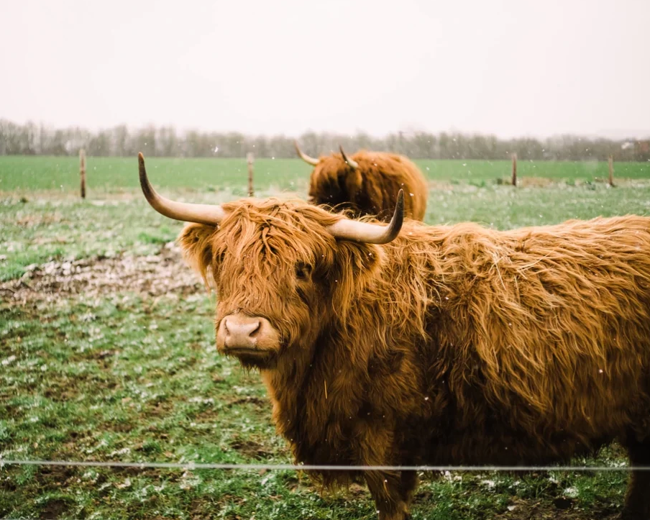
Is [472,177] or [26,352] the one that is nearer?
[472,177]

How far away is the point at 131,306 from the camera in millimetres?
6027

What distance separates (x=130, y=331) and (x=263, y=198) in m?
3.54

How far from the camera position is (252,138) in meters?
3.49

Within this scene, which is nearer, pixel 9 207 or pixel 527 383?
pixel 527 383

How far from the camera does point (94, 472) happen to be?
3.72m

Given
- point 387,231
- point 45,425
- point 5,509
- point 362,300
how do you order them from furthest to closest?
point 45,425, point 5,509, point 362,300, point 387,231

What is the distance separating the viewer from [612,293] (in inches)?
100

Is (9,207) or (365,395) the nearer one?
(365,395)

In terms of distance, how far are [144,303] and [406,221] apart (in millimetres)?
4166

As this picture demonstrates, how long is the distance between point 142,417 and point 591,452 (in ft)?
11.3

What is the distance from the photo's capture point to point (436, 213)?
4.91 metres

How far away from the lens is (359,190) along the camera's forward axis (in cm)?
536

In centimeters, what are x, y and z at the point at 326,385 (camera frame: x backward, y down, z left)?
(-262, 64, -1)

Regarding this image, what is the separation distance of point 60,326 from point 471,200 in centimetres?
399

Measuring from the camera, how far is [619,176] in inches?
119

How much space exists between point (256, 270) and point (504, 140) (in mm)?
2059

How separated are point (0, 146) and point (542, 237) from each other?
12.5ft

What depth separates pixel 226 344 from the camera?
211 centimetres

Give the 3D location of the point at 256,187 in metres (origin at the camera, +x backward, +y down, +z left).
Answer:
(-3.31, -0.47, 0.44)

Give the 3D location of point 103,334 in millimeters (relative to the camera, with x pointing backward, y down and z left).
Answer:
(-5336, 764, 2278)

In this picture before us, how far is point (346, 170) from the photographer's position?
17.4ft

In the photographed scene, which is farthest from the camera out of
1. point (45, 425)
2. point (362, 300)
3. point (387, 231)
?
point (45, 425)
